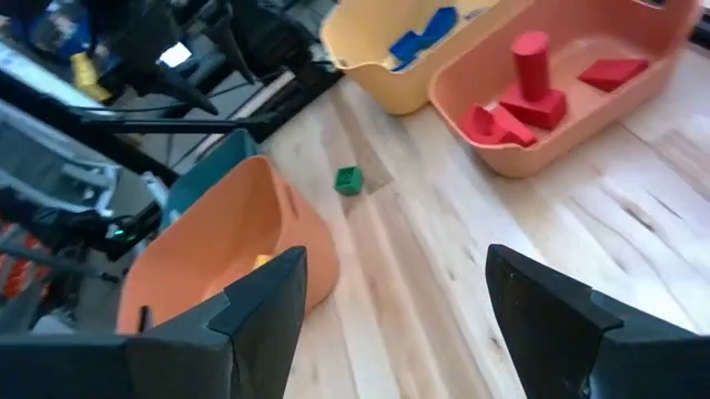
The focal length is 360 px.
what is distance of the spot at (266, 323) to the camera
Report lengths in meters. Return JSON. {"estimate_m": 0.073}
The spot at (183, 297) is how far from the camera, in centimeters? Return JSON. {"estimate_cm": 54.1}
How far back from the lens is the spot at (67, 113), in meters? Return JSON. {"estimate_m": 0.570}
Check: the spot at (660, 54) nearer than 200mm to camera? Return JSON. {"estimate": false}
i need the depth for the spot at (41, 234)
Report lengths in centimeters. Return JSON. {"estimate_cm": 74.4}
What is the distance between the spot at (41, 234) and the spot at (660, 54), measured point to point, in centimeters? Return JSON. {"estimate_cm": 105.7}
